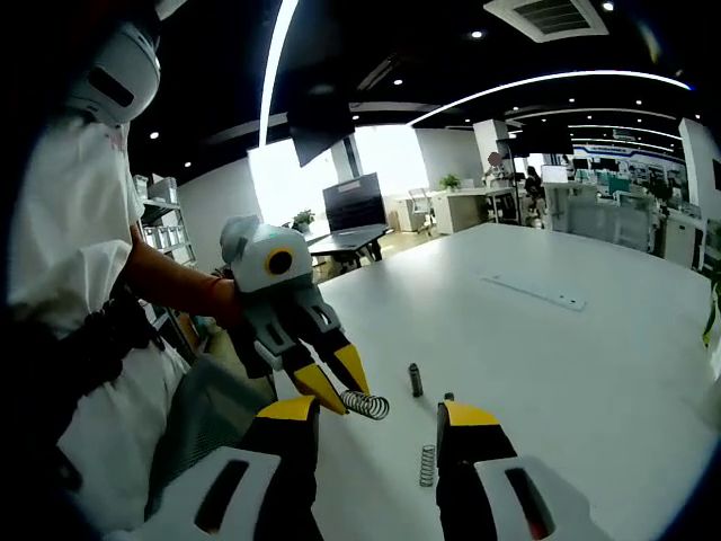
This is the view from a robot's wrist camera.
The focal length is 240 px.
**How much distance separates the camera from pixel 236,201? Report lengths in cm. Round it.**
347

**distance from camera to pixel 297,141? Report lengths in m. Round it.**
1.05

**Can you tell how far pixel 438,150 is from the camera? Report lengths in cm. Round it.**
478

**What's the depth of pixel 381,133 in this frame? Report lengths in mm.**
4251

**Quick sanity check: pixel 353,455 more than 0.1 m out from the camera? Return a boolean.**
true

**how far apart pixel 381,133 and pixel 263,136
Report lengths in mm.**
2486

